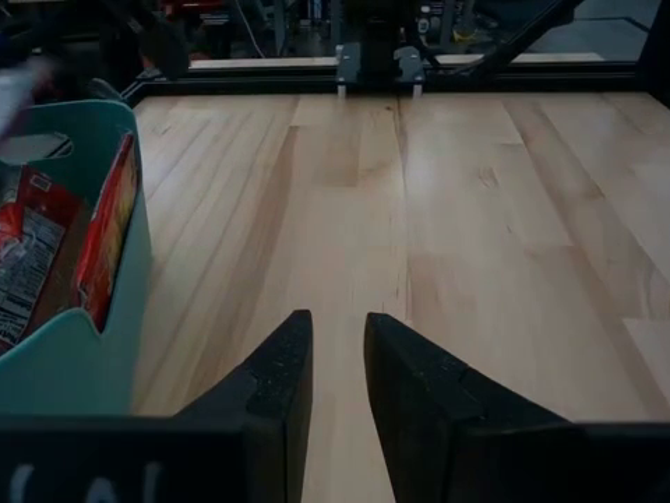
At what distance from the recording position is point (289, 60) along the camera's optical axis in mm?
796

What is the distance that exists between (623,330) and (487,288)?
0.088 m

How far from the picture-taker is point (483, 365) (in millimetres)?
287

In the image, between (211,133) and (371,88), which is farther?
(371,88)

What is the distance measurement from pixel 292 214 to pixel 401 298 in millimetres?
143

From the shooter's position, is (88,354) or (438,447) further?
(88,354)

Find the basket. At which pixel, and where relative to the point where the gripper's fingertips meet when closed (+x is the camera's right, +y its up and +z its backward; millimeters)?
(64, 369), offset (-111, -27, -64)

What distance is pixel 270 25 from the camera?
3.447 m

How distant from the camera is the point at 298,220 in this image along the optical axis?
1.371 ft

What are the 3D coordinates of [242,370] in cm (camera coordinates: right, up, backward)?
(-1.5, -1.9, -7.2)

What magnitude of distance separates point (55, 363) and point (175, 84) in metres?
0.625

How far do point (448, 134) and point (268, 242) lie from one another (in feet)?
0.944

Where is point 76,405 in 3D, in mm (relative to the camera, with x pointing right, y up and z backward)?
(-113, -68, -188)

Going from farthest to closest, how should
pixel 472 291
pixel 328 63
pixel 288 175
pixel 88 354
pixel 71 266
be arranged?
pixel 328 63 → pixel 288 175 → pixel 472 291 → pixel 71 266 → pixel 88 354

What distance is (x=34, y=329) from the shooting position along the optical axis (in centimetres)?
23.4

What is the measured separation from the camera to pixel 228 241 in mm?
394

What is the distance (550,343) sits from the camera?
30.1 centimetres

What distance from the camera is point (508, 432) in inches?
1.98
